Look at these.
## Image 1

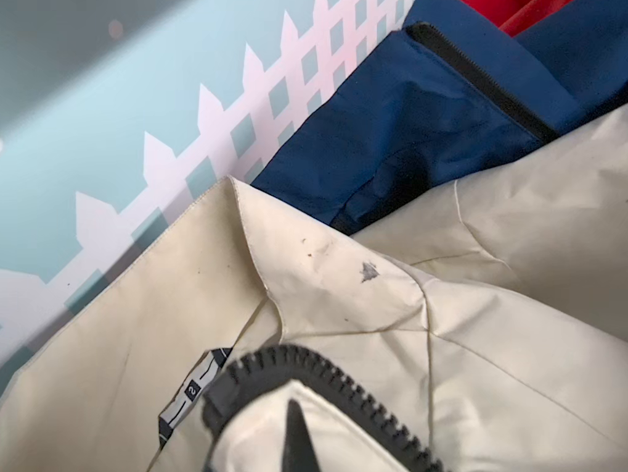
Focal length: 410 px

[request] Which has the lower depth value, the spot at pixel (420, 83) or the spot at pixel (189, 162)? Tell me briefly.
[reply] Looks like the spot at pixel (420, 83).
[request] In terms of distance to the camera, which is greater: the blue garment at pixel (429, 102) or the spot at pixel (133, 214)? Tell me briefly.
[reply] the spot at pixel (133, 214)
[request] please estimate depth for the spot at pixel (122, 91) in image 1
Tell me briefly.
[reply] About 24.5 cm from the camera.
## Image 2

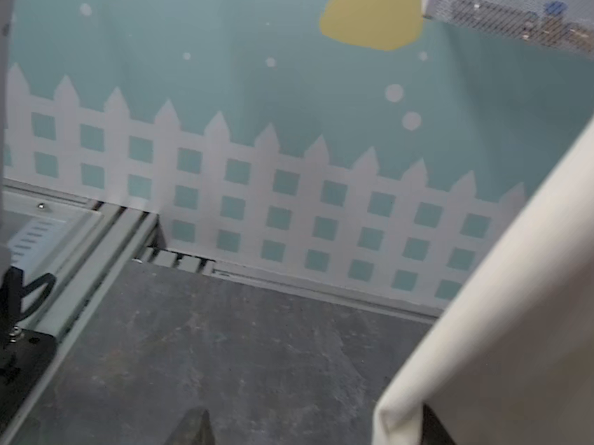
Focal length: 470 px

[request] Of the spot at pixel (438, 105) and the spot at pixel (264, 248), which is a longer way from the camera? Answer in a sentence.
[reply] The spot at pixel (264, 248) is further away.
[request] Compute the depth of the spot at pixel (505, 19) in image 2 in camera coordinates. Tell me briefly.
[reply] Looks like 32.7 cm.
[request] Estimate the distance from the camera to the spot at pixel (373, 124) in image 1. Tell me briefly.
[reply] About 24.1 cm.
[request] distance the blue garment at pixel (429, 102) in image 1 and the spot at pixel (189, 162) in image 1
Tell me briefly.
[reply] About 18.5 cm, straight-line.
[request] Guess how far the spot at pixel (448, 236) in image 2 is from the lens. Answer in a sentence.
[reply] It's roughly 58.8 cm from the lens.
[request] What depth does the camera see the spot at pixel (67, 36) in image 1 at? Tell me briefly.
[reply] Around 20.4 cm.
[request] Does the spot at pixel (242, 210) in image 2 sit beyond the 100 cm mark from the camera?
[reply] no
